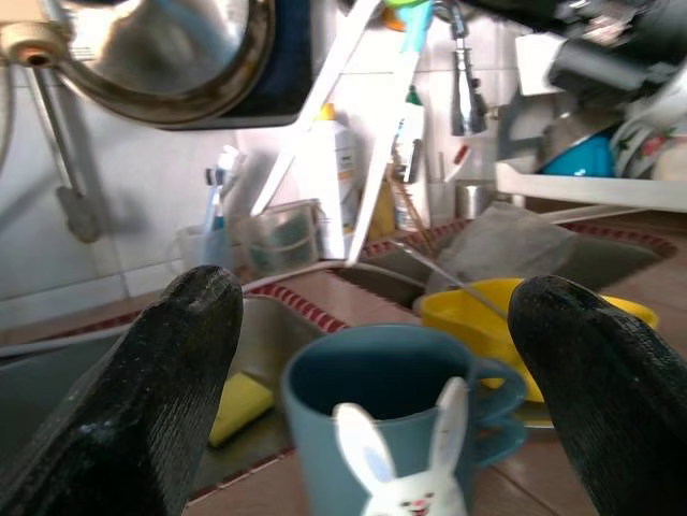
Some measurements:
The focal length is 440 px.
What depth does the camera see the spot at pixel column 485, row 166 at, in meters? about 0.809 m
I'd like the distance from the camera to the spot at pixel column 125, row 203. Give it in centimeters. about 55.4 cm
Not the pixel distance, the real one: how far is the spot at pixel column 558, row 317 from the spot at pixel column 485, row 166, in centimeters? about 78.0 cm
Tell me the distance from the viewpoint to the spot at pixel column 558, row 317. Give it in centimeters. about 8.4 cm
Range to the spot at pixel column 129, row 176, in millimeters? about 551 mm
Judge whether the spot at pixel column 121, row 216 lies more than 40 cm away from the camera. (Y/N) Y
